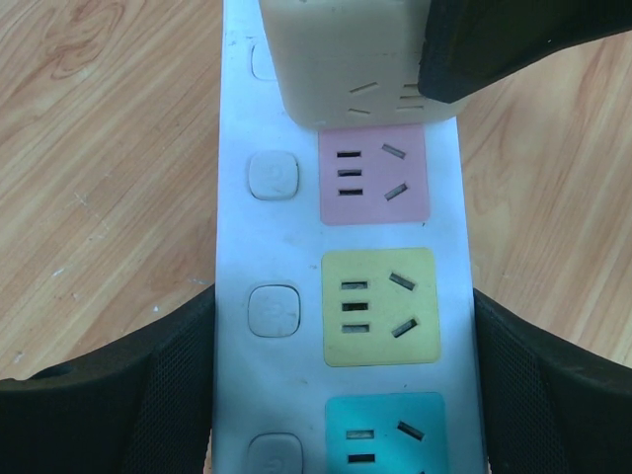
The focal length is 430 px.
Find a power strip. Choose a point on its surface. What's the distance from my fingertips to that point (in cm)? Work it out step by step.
Where the fingertips would meet: at (352, 294), depth ~ 14.9 cm
Power strip: at (348, 397), depth ~ 11.9 cm
Ahead = object depth - fingertip depth = 11.9 - 14.9 = -3.0 cm
Right of the fingertips ~ -0.1 cm
Down from the fingertips ~ 2.5 cm
Distance = sqrt(ahead**2 + right**2 + down**2) = sqrt((-3.0)**2 + (-0.1)**2 + 2.5**2) = 3.9 cm
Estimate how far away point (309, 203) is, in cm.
13.1
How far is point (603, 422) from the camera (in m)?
0.067
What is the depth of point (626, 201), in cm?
18.2
